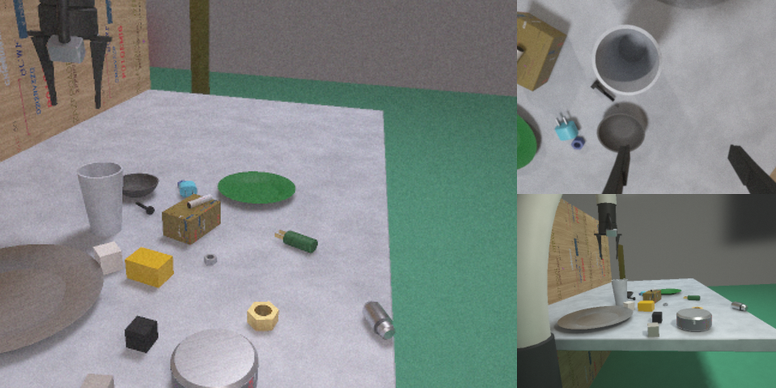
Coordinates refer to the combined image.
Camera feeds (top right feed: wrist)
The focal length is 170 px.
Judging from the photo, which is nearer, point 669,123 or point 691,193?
point 669,123

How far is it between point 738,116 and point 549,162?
362 mm

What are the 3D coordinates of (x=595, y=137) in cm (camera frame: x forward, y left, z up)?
(31.6, 9.3, -7.4)

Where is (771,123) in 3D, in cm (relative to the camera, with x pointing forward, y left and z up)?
(31.6, -23.0, -4.9)

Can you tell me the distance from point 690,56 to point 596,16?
0.144 meters

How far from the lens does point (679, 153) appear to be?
1.105ft

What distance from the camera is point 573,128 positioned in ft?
0.945

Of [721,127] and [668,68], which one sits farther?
[721,127]

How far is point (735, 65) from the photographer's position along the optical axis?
272 millimetres

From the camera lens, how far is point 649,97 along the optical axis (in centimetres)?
28.8

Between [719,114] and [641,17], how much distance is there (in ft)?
0.674

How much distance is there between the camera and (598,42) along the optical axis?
0.156 m

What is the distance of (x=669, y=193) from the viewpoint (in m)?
0.379

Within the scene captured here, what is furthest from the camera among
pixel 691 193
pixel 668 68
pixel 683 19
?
pixel 691 193

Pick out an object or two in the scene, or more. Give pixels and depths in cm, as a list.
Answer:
- charger (566, 129): 28.2 cm
- bolt (602, 90): 27.1 cm
- cup (627, 59): 25.9 cm
- bowl (620, 132): 30.8 cm
- nut (576, 145): 31.6 cm
- box (534, 45): 21.3 cm

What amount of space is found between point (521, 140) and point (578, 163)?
10.4 centimetres

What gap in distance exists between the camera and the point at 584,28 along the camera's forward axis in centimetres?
24.5

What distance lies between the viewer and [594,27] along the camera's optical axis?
9.64 inches
